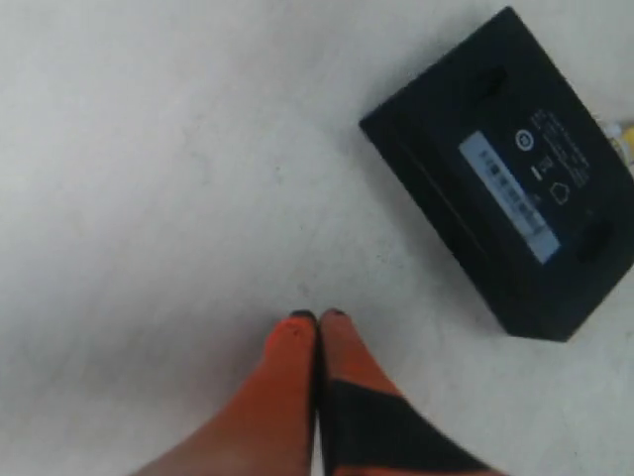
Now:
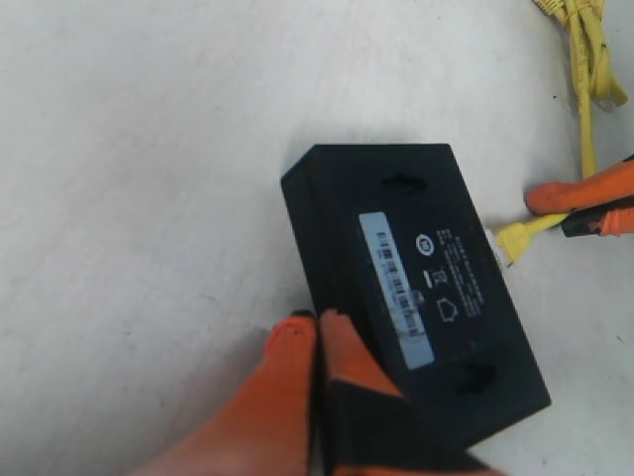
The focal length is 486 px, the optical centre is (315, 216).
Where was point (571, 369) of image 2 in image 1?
out of view
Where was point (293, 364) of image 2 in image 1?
on the gripper
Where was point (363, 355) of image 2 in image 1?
on the gripper
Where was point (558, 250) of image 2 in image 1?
out of view
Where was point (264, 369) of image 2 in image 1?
on the gripper
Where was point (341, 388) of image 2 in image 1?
on the gripper
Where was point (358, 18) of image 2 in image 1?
out of view
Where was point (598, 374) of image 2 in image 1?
out of view
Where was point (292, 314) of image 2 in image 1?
on the gripper
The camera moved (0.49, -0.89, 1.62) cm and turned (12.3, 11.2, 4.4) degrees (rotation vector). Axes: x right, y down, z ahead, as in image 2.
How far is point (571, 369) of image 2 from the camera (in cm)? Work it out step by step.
Match in image 1: out of view, so can't triangulate
Estimated depth ≈ 17.0 cm
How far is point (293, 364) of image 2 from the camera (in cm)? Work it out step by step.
Match in image 1: it moves with the camera, so can't triangulate
Estimated depth ≈ 8.9 cm
